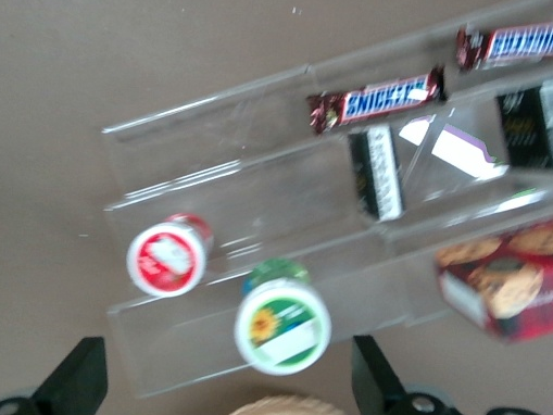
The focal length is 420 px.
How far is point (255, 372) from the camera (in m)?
0.50
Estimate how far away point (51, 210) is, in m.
0.48
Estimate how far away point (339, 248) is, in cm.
33.9
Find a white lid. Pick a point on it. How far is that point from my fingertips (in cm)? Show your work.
Where the fingertips would meet: at (231, 340), depth ≈ 15.5 cm
White lid: at (289, 337), depth ≈ 25.1 cm
Forward = object depth − fingertip depth = 25.1 − 15.5 = 9.6 cm
Right of the fingertips ≈ 2.9 cm
Down from the fingertips ≈ 3.2 cm
Total distance = √(forward² + right² + down²) = √(9.6² + 2.9² + 3.2²) = 10.5 cm
